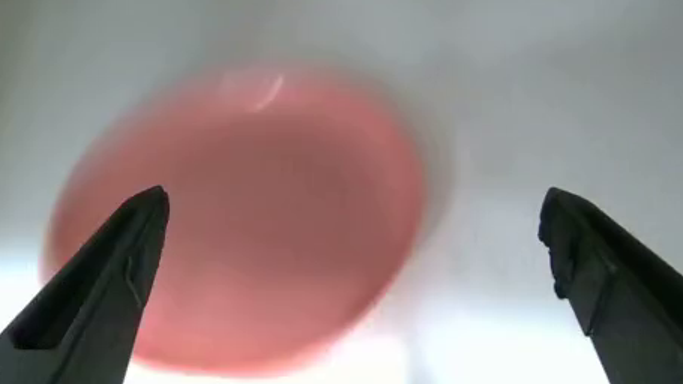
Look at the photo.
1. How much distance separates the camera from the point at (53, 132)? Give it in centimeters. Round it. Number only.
28
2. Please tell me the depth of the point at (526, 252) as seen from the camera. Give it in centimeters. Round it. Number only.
18
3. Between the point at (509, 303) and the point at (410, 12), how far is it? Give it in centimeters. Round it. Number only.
17
